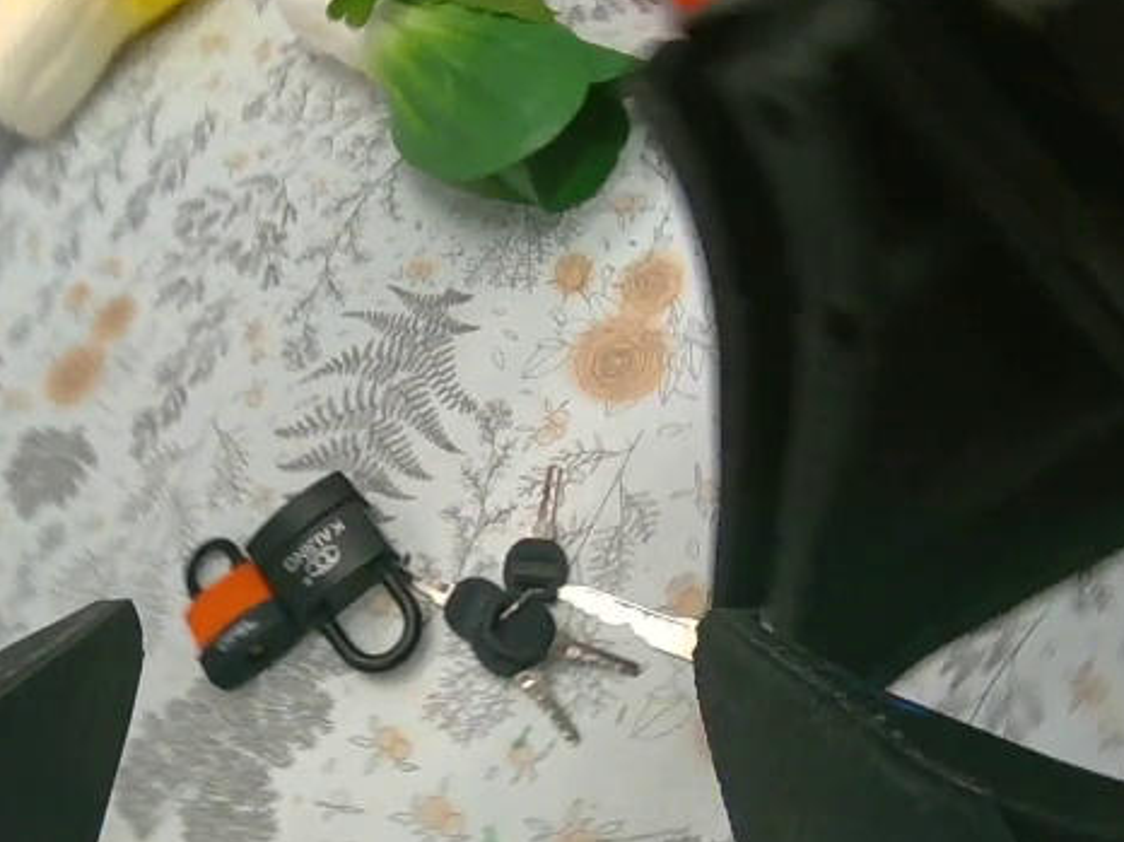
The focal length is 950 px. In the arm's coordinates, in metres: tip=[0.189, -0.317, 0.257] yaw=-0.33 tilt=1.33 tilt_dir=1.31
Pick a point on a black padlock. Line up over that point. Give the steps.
Black padlock: pixel (322, 548)
Spot straight below the gripper: (594, 827)
Gap right in the image ≈ -0.107 m
Gap up in the image ≈ 0.117 m
Image right, in the arm's axes = (cos(yaw), sin(yaw)) = (cos(-0.33), sin(-0.33)) = (0.946, -0.324)
Image up, in the arm's axes = (-sin(yaw), cos(yaw)) = (0.324, 0.946)
Move = gap right × image right + gap up × image up = -0.107 × (0.946, -0.324) + 0.117 × (0.324, 0.946) = (-0.063, 0.145) m
Target = tip + move = (0.189, -0.317) + (-0.063, 0.145) = (0.126, -0.172) m
Length of the move = √((-0.063)² + 0.145²) = 0.158 m
Already lined up (within 0.02 m)? 0.158 ≥ 0.02, so no
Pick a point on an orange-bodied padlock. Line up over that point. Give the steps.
Orange-bodied padlock: pixel (239, 626)
Spot straight below the gripper: (594, 827)
Gap right in the image ≈ -0.146 m
Gap up in the image ≈ 0.086 m
Image right, in the arm's axes = (cos(yaw), sin(yaw)) = (cos(-0.33), sin(-0.33)) = (0.946, -0.324)
Image up, in the arm's axes = (-sin(yaw), cos(yaw)) = (0.324, 0.946)
Move = gap right × image right + gap up × image up = -0.146 × (0.946, -0.324) + 0.086 × (0.324, 0.946) = (-0.110, 0.129) m
Target = tip + move = (0.189, -0.317) + (-0.110, 0.129) = (0.079, -0.188) m
Length of the move = √((-0.110)² + 0.129²) = 0.170 m
Already lined up (within 0.02 m)? 0.170 ≥ 0.02, so no
